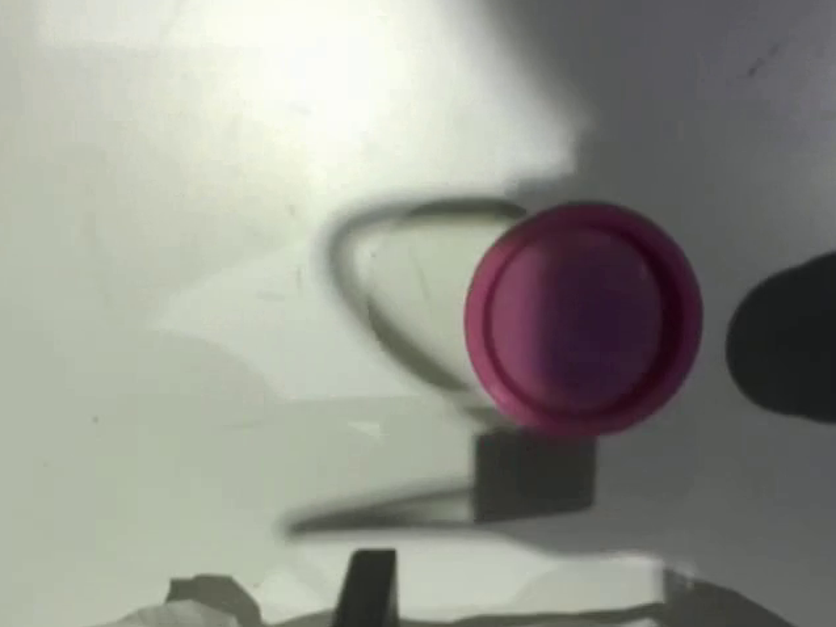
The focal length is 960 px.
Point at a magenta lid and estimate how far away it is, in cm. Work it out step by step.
Position in the image: (582, 316)
Endpoints: (465, 319), (701, 319)
Size in pixels = 701 - 465 = 236 px
True size ~ 5.0 cm
Depth = focal length * true size / size in pixels = 960 * 5.0 / 236 = 20.3 cm
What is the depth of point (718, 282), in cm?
25.5
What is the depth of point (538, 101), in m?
0.242
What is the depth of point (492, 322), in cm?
20.9
